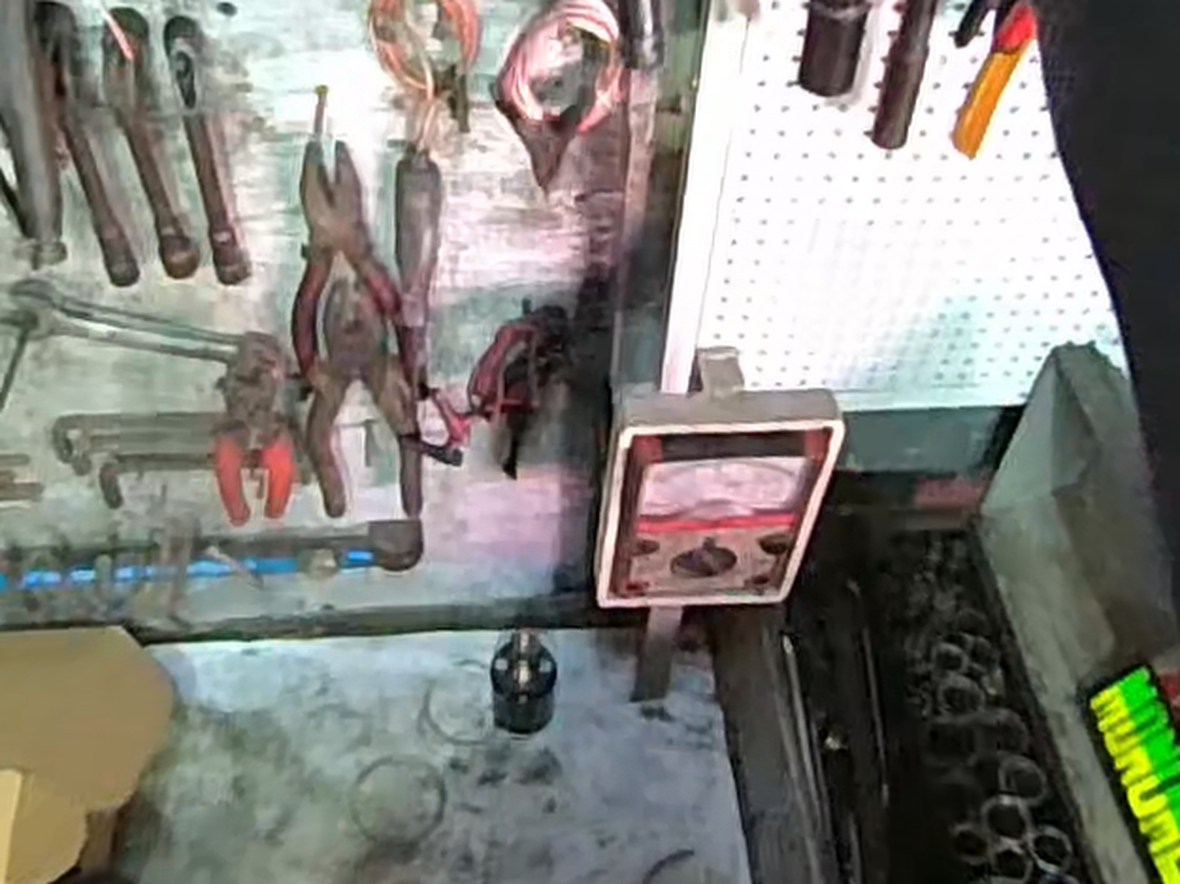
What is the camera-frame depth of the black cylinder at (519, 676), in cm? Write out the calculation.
Opposite edges: (523, 629), (523, 737)
Actual span across the line of sight ≈ 8.2 cm
Span in pixels = 737 - 629 = 108 px
Focal length ≈ 1250 px
Distance from the camera = focal length · actual span / span in pixels = 1250 · 8.2 / 108 = 94.9 cm
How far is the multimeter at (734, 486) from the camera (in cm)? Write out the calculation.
Opposite edges: (602, 497), (825, 496)
Actual span across the line of sight ≈ 12.9 cm
Span in pixels = √((825 - 602)² + (497 - 496)²) = 223 px
Distance from the camera = focal length · actual span / span in pixels = 1250 · 12.9 / 223 = 72.3 cm
